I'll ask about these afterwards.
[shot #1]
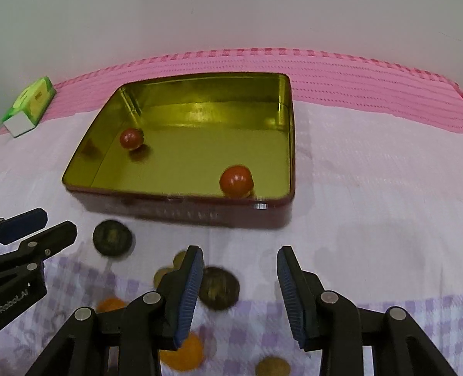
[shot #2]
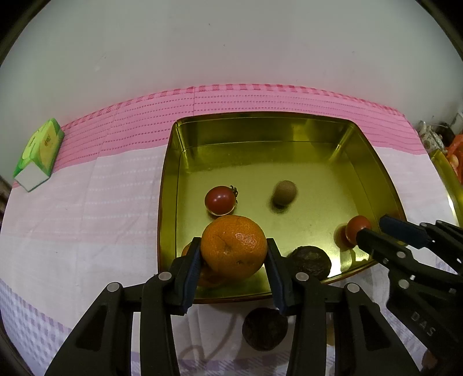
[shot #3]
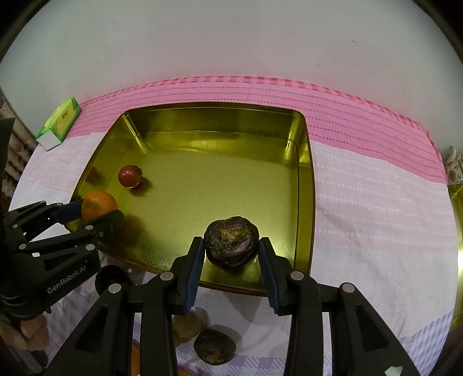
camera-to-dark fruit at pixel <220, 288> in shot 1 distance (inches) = 7
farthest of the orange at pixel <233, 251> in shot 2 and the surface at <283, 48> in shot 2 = surface at <283, 48> in shot 2
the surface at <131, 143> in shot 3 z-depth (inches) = 9
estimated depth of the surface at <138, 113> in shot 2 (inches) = 10
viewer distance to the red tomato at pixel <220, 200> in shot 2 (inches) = 6
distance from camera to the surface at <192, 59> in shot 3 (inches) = 11
